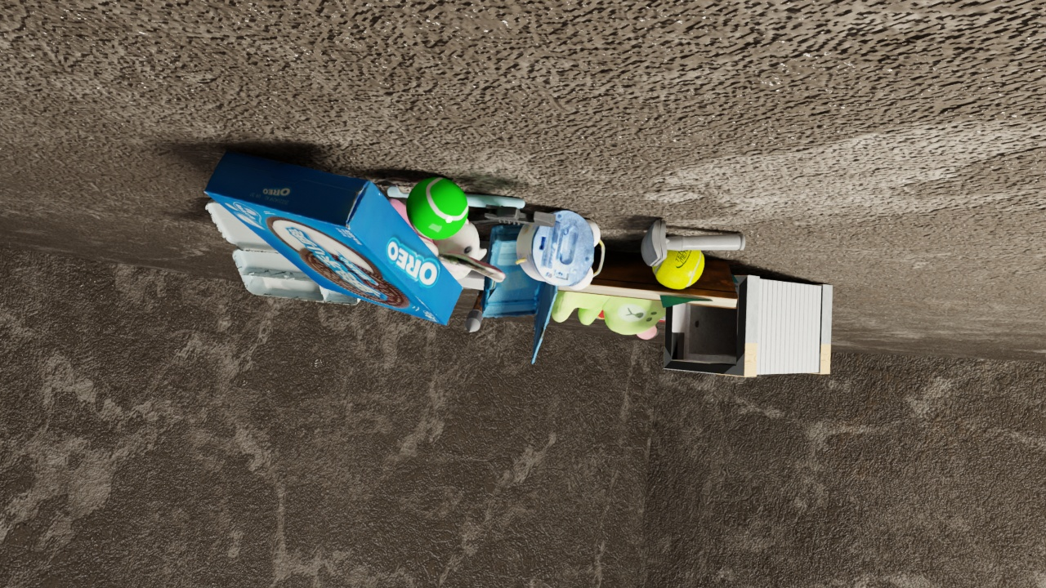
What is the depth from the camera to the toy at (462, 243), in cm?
92.5
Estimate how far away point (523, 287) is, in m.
0.99
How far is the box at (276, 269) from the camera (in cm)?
111.0
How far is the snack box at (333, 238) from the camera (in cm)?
82.6
